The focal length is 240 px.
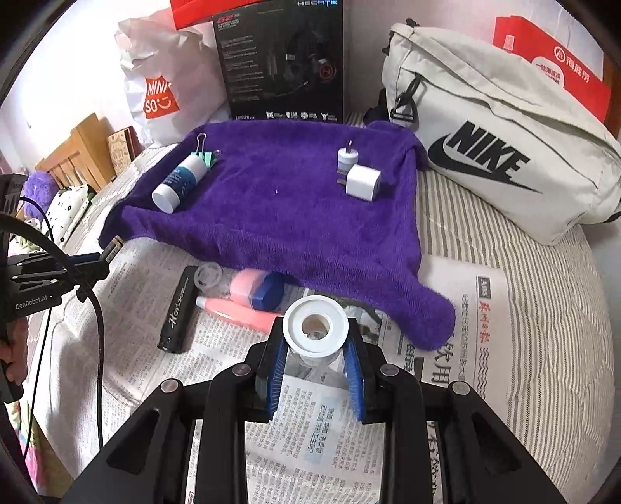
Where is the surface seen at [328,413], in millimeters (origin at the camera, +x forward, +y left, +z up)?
(133, -9, -98)

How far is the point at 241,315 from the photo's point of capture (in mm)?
164

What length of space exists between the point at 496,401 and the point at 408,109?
0.307 metres

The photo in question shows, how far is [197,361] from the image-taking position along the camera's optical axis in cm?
15.5

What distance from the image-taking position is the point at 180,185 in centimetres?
23.5

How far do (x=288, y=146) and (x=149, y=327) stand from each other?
278 mm

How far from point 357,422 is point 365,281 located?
0.095 meters

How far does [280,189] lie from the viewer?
251 millimetres

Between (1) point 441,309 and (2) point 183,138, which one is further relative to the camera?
(2) point 183,138

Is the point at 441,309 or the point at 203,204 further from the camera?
the point at 203,204

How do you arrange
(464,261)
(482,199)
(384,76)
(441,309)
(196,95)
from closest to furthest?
(441,309)
(464,261)
(482,199)
(384,76)
(196,95)

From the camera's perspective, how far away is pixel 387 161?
0.260 metres

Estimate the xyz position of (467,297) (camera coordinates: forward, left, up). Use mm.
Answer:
(168, -126, -28)

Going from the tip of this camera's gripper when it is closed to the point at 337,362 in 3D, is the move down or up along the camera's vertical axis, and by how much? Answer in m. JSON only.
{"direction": "down", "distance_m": 0.032}

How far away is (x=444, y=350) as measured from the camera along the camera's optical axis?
0.150 m

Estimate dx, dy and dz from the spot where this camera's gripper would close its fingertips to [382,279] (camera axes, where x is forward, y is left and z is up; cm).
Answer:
(2.0, -4.2, 2.6)

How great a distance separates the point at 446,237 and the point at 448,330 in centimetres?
10.8

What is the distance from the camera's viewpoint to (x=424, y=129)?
0.750 ft

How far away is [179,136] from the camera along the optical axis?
0.357 m

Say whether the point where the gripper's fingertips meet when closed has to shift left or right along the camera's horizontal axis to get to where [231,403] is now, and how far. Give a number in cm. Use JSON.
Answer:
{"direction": "left", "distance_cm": 2.6}

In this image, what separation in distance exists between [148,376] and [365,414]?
0.180 m

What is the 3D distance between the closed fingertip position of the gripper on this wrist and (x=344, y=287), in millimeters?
49

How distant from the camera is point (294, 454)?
0.373 ft

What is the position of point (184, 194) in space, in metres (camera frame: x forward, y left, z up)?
(0.244, 0.156, 0.082)

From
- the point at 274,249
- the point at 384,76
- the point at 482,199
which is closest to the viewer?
the point at 274,249

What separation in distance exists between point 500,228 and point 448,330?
0.563 ft

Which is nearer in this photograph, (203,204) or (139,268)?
(139,268)
